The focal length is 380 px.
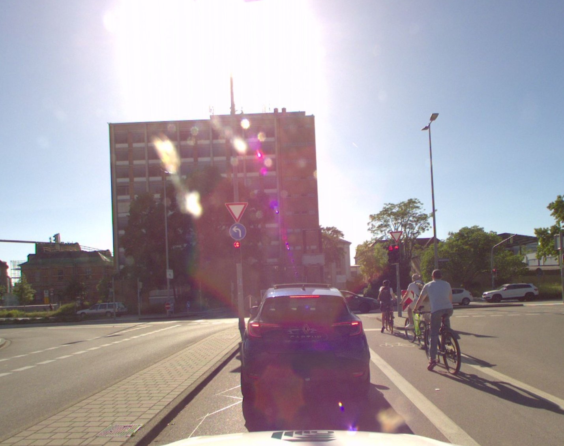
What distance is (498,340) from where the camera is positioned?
9.62 meters

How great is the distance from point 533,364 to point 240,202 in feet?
34.7

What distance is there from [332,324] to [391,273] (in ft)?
117

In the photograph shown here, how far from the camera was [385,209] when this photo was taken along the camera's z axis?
6682cm

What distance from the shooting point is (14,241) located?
24653mm

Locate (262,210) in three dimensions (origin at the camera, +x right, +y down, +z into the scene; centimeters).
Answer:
(-280, -154, 5703)

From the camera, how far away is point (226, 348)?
8.72 m

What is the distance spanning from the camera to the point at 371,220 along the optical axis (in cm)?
6948

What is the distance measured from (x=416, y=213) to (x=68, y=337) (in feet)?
213

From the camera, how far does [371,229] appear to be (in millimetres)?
68260

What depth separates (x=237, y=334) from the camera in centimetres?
1148

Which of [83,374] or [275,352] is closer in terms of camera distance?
[275,352]

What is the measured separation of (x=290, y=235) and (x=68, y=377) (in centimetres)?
7365

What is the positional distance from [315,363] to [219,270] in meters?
47.7

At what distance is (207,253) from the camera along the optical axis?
170 ft

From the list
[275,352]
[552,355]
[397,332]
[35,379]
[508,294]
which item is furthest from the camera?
[508,294]

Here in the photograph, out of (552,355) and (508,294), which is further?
(508,294)

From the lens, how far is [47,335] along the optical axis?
59.3 ft

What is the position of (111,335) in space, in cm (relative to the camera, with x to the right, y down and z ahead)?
(-702, 459, 1556)

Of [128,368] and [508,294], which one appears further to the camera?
[508,294]

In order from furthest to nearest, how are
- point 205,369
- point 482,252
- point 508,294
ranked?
1. point 482,252
2. point 508,294
3. point 205,369

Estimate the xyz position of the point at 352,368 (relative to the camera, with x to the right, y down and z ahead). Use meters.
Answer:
(0.92, 1.85, 4.71)

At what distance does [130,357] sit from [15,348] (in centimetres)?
725
